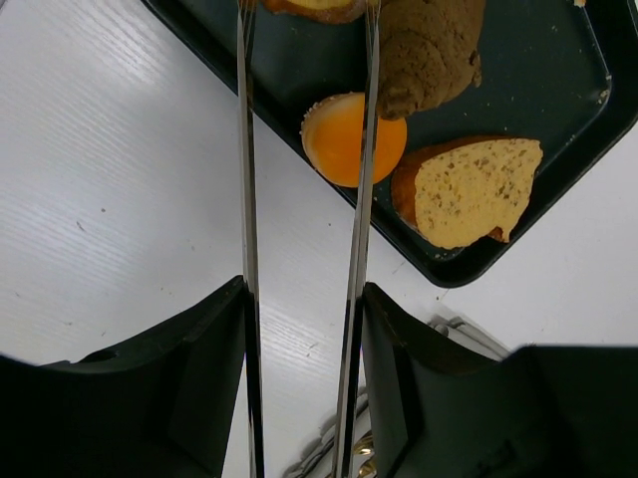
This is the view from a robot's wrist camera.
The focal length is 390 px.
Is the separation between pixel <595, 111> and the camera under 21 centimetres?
Nope
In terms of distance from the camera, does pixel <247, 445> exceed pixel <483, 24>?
Yep
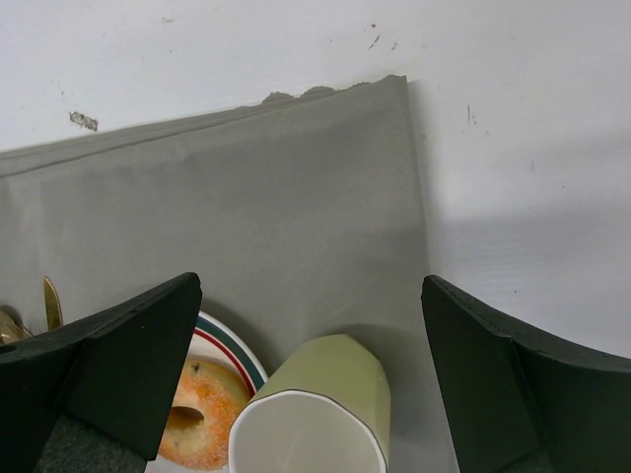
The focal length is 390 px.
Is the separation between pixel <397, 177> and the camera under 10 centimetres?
Nope
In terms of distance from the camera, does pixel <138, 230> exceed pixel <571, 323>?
Yep
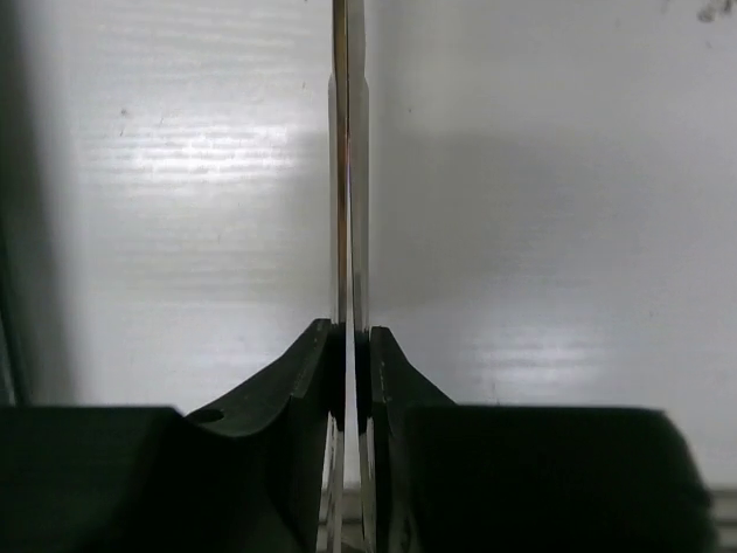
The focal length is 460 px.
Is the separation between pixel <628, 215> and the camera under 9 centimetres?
Nope
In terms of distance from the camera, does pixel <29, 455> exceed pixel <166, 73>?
Nope
